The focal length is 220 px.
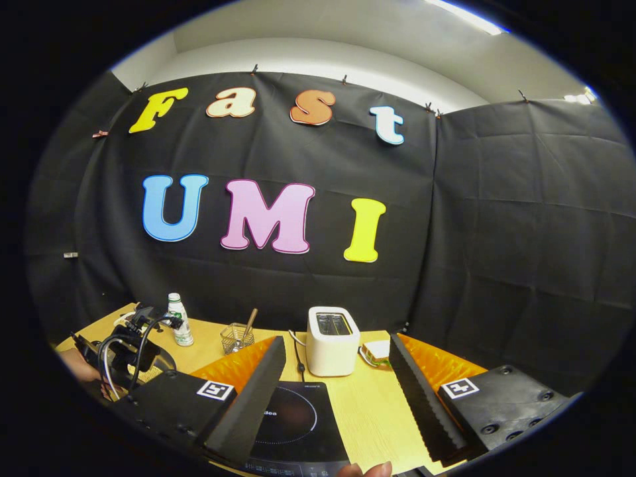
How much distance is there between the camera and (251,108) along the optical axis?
0.84 metres

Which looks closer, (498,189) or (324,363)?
(324,363)

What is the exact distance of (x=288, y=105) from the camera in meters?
0.87

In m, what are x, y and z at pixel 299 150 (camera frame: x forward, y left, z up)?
(0.897, 0.090, 0.454)

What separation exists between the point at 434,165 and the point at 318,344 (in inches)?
47.75

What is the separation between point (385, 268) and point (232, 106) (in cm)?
120.0

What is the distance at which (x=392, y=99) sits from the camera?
1029mm

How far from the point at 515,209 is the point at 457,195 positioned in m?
0.34

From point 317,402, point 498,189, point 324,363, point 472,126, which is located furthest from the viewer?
point 472,126

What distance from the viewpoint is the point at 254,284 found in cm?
87.5

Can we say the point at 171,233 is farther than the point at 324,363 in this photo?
Yes

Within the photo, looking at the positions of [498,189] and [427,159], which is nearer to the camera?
[498,189]

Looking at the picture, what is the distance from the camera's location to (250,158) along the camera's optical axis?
0.85m

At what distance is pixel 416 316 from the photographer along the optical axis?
1.01m

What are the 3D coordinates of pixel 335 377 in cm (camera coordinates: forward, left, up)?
(46.7, -3.8, -43.1)

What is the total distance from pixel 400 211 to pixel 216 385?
3.503ft

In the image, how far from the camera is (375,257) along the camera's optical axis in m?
0.98

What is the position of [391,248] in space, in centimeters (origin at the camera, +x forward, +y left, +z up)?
(99.7, -35.5, -5.2)

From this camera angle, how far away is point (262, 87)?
2.689ft

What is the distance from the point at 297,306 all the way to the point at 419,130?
1312 mm

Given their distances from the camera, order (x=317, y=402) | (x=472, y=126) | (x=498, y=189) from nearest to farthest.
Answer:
(x=317, y=402) → (x=498, y=189) → (x=472, y=126)

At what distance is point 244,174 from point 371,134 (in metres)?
0.67

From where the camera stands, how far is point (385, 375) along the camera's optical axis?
18.21 inches
